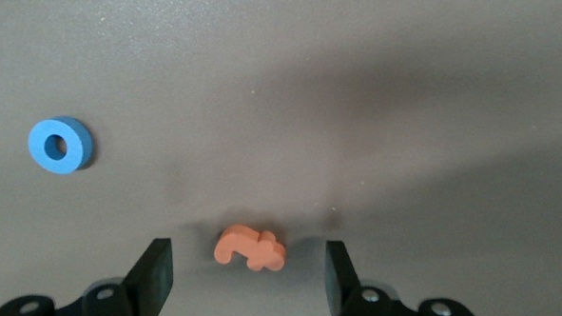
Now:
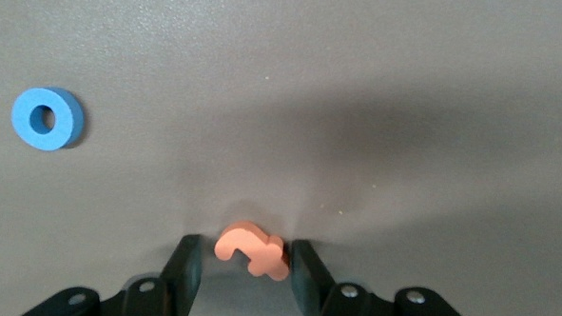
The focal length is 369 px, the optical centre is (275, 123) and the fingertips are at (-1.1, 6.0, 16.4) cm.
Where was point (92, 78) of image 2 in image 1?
[95, 105]
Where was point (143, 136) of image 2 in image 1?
[146, 154]
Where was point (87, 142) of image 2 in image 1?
[97, 163]
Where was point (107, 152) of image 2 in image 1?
[116, 170]
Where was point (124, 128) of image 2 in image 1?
[129, 148]
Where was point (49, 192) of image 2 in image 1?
[70, 209]
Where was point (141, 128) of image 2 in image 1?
[144, 147]
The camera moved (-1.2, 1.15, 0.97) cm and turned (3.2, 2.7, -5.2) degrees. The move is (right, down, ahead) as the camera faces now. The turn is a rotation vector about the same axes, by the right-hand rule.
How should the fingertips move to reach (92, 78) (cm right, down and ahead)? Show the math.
Match in image 1: (95, 105)
Lens distortion: small
Without the rotation = (95, 105) rotated by (-3.2, -2.7, 5.2) degrees = (75, 108)
Shift in y = 108 - 78 = 30 px
Pixels from centre = 108 - 123 = -15 px
Depth = (focal length * move down - pixels from centre * move ahead) / shift = (369 * 1.15 - (-15) * 0.97) / 30 = (424.35 - (-14.55)) / 30 = 438.9 / 30 = 14.6 cm
Right of the camera = (x - centre x) * depth / focal length = (92 - 275) * 14.6 / 369 = -7.2 cm
Down from the camera = (y - centre y) * depth / focal length = (78 - 123) * 14.6 / 369 = -1.8 cm
Offset = (right, down, depth) - fingertips = (-7.2, -1.8, 14.6) - (-1.1, 6.0, 16.4) = (-6.1, -7.8, -1.8) cm
Would closing now pinch that exact spot? no
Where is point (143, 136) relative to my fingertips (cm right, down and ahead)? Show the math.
Match in image 1: (146, 154)
Lens distortion: small
Without the rotation = (146, 154) rotated by (-3.2, -2.7, 5.2) degrees = (122, 163)
Shift in y = 163 - 136 = 27 px
Pixels from centre = 163 - 123 = 40 px
Depth = (focal length * move down - pixels from centre * move ahead) / shift = (369 * 1.15 - 40 * 0.97) / 27 = (424.35 - 38.8) / 27 = 385.55 / 27 = 14.3 cm
Right of the camera = (x - centre x) * depth / focal length = (143 - 275) * 14.3 / 369 = -5.1 cm
Down from the camera = (y - centre y) * depth / focal length = (136 - 123) * 14.3 / 369 = 0.5 cm
Offset = (right, down, depth) - fingertips = (-5.1, 0.5, 14.3) - (-1.1, 6.0, 16.4) = (-4.0, -5.5, -2.1) cm
Would closing now pinch that exact spot? no
